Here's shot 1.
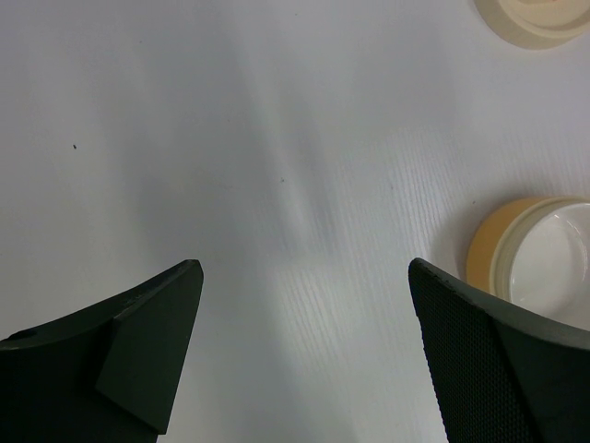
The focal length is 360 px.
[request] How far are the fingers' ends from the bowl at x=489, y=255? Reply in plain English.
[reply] Straight-line range from the fingertips to the bowl at x=489, y=255: 17.6 cm.
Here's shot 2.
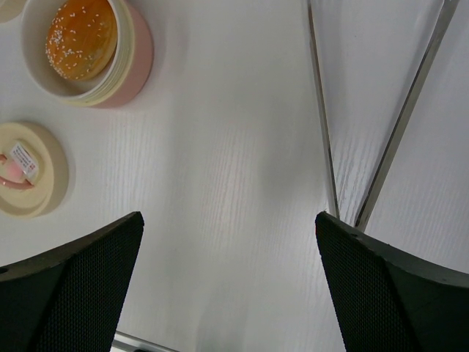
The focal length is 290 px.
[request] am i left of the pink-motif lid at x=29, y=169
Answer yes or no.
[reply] No.
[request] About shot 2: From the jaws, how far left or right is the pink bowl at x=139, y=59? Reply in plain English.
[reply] I need to move sideways to line up with the pink bowl at x=139, y=59, and the move is 8.5 cm to the left.
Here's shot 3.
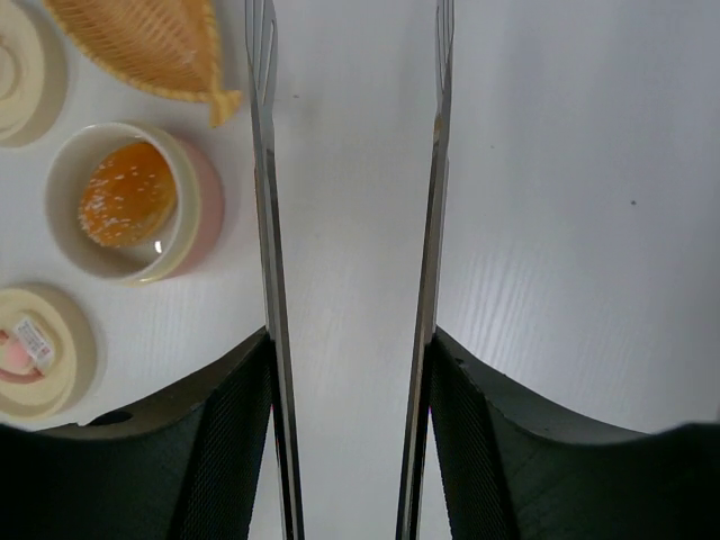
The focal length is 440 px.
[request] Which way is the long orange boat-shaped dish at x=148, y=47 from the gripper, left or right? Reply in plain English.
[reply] Relative to the end effector, the long orange boat-shaped dish at x=148, y=47 falls on the left.
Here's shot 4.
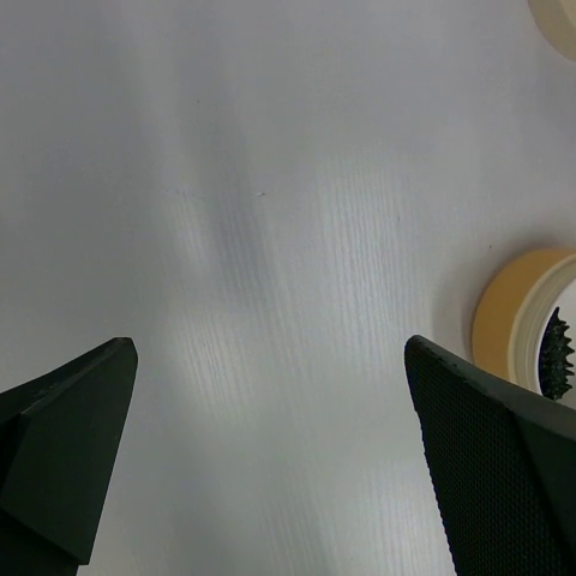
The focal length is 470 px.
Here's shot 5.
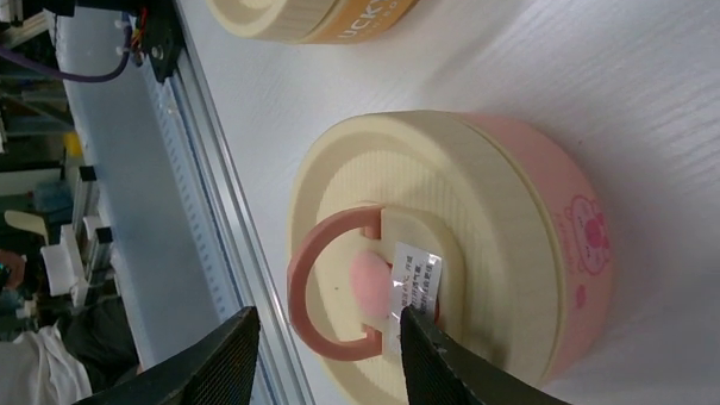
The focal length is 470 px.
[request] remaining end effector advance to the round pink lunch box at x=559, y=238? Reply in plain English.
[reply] Along the tool axis, the round pink lunch box at x=559, y=238 sits beyond the tool tip by 0.6 cm.
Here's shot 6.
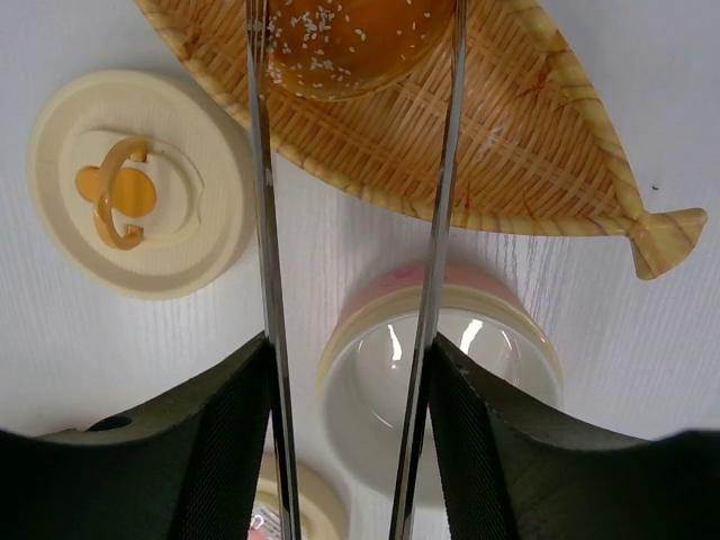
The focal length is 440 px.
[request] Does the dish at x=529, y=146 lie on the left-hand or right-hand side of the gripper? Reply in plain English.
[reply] Relative to my fingers, the dish at x=529, y=146 is on my right.
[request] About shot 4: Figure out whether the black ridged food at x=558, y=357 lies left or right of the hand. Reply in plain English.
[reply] Horizontally, the black ridged food at x=558, y=357 is offset from the gripper to the right.
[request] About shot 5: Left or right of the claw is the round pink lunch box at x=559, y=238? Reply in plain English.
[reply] To bring the tool in line with the round pink lunch box at x=559, y=238, nudge it right.
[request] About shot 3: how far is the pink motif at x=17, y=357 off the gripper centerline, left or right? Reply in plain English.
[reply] The sideways correction needed to align the end effector with the pink motif at x=17, y=357 is 28.0 cm to the left.
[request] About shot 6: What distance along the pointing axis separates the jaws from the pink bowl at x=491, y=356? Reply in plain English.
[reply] The forward distance from the fingertips along the gripper's axis to the pink bowl at x=491, y=356 is 3.7 cm.
